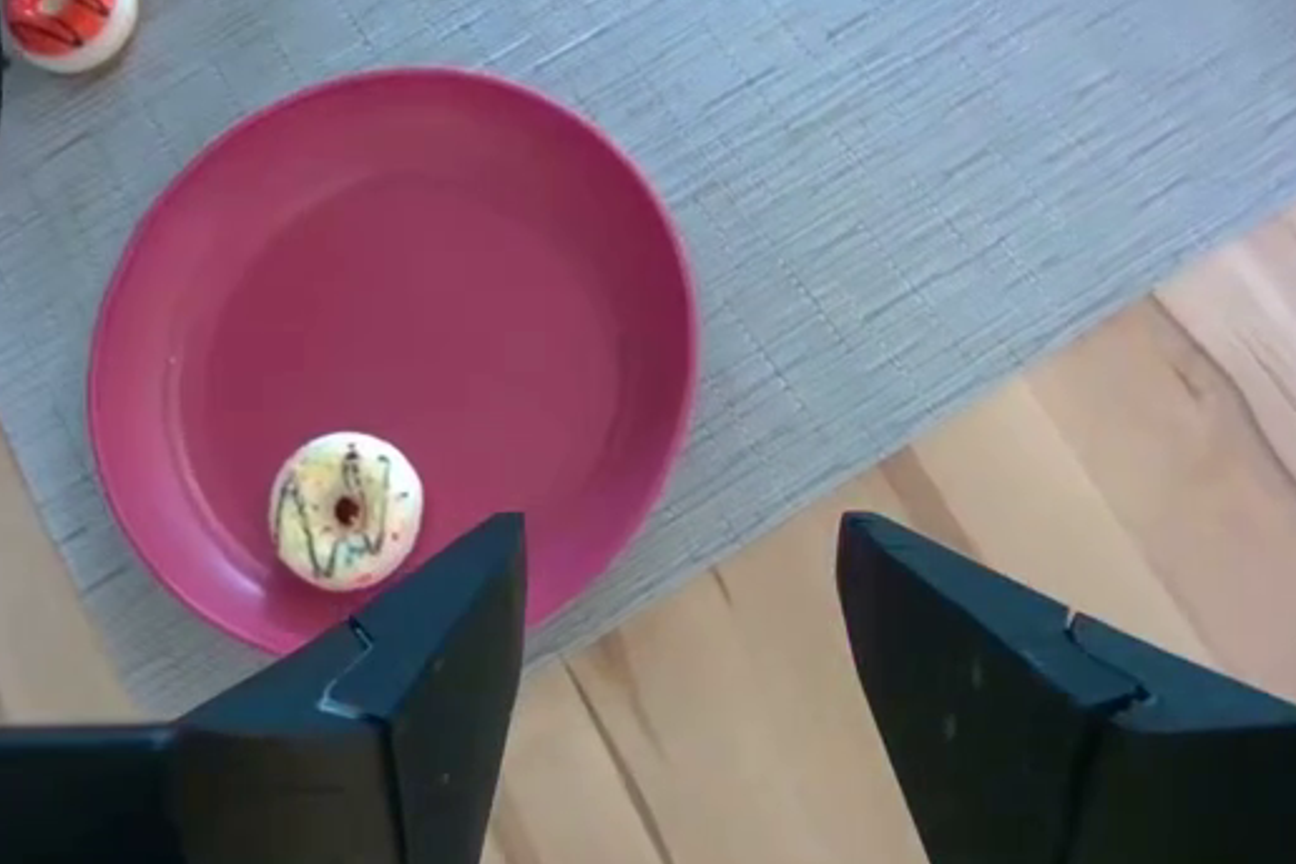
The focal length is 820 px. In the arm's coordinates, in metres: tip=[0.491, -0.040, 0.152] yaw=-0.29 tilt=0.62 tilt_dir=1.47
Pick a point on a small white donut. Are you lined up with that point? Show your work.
Small white donut: pixel (345, 508)
Where the gripper would land if lowered straight down: (719, 603)
Gap right in the image ≈ -0.116 m
Gap up in the image ≈ 0.028 m
Image right, in the arm's axes = (cos(yaw), sin(yaw)) = (cos(-0.29), sin(-0.29)) = (0.958, -0.286)
Image up, in the arm's axes = (-sin(yaw), cos(yaw)) = (0.286, 0.958)
Move = gap right × image right + gap up × image up = -0.116 × (0.958, -0.286) + 0.028 × (0.286, 0.958) = (-0.103, 0.060) m
New position = tip + move = (0.491, -0.040) + (-0.103, 0.060) = (0.388, 0.020) m
Length of the move = √((-0.103)² + 0.060²) = 0.119 m
Lined up (within 0.02 m)? 0.119 ≥ 0.02, so no
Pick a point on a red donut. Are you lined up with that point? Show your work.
Red donut: pixel (69, 8)
Where the gripper would land if lowered straight down: (719, 603)
Gap right in the image ≈ -0.240 m
Gap up in the image ≈ 0.222 m
Image right, in the arm's axes = (cos(yaw), sin(yaw)) = (cos(-0.29), sin(-0.29)) = (0.958, -0.286)
Image up, in the arm's axes = (-sin(yaw), cos(yaw)) = (0.286, 0.958)
Move = gap right × image right + gap up × image up = -0.240 × (0.958, -0.286) + 0.222 × (0.286, 0.958) = (-0.166, 0.281) m
New position = tip + move = (0.491, -0.040) + (-0.166, 0.281) = (0.325, 0.241) m
Length of the move = √((-0.166)² + 0.281²) = 0.326 m
Lined up (within 0.02 m)? 0.326 ≥ 0.02, so no
